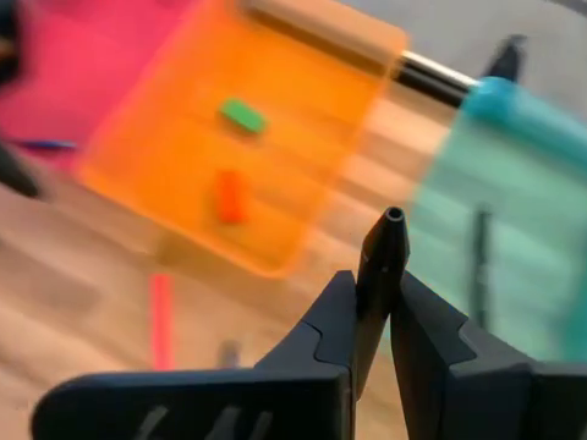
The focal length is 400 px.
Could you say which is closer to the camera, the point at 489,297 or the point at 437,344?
the point at 437,344

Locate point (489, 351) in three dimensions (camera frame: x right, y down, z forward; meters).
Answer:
(0.032, 0.021, 0.061)

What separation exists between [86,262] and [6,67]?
0.602ft

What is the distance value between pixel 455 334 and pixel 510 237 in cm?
34.8

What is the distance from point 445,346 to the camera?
2.56 inches

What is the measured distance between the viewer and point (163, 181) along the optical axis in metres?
0.40

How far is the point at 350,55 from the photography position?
41.8cm

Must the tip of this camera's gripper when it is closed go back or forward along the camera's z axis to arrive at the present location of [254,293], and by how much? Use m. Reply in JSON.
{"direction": "forward", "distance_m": 0.254}

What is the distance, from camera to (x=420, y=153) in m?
0.39

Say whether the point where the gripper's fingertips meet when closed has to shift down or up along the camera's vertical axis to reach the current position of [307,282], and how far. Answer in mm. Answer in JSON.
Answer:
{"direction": "down", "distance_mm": 39}

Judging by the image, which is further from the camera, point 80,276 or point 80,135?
point 80,135

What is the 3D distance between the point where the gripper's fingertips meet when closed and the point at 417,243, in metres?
0.28

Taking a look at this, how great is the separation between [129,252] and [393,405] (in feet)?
0.89

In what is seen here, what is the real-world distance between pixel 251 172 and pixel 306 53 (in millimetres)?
151

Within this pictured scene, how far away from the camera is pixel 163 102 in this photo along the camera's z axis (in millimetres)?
387

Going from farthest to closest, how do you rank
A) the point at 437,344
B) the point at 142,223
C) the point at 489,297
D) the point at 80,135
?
1. the point at 80,135
2. the point at 142,223
3. the point at 489,297
4. the point at 437,344

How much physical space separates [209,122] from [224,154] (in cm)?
3.9

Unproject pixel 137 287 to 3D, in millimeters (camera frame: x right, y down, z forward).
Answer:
(-136, 60, 367)

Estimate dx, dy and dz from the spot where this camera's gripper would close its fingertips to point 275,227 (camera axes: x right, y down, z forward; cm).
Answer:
(-3.8, -1.1, 27.0)

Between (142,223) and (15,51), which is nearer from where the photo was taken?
(15,51)

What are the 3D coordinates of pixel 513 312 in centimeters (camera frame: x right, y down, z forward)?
(20.3, 8.6, 34.4)

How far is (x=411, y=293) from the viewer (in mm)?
88

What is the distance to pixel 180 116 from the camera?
41.3 centimetres

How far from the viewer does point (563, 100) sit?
137.5 cm

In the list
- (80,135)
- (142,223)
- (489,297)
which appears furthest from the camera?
(80,135)

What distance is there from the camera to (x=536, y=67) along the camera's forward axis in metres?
1.42

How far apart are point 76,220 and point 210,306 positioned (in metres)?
0.15
